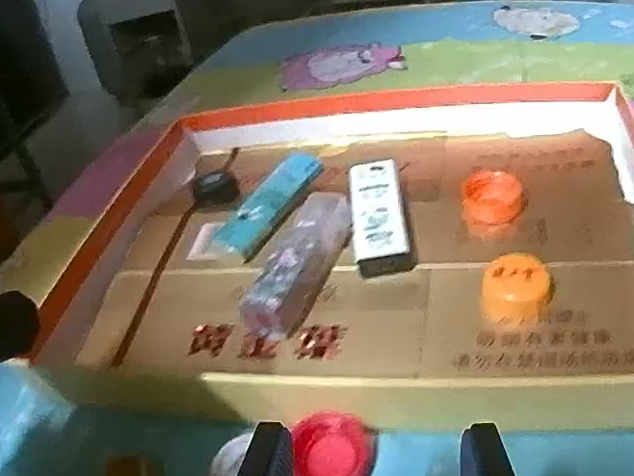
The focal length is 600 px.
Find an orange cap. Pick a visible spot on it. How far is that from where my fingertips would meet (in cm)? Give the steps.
Where the fingertips would meet: pixel (385, 449), depth ≈ 12.9 cm
Orange cap: pixel (517, 283), depth ≈ 24.8 cm
Forward = object depth − fingertip depth = 24.8 − 12.9 = 11.9 cm
Right of the fingertips ≈ 5.7 cm
Down from the fingertips ≈ -3.7 cm
Straight-line distance = √(forward² + right² + down²) = √(11.9² + 5.7² + (-3.7)²) = 13.7 cm
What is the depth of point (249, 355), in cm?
26.1
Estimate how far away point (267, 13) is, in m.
1.854
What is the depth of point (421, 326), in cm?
25.6
